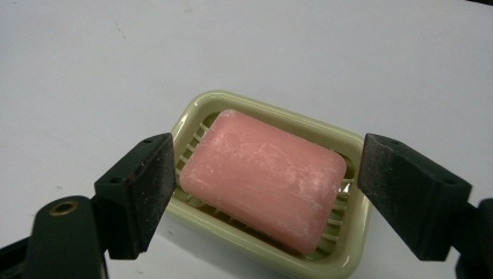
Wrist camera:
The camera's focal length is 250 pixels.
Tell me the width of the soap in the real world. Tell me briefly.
Close to 52 mm.
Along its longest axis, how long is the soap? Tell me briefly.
Best guess, 76 mm.
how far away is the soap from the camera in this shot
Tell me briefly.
About 128 mm from the camera.
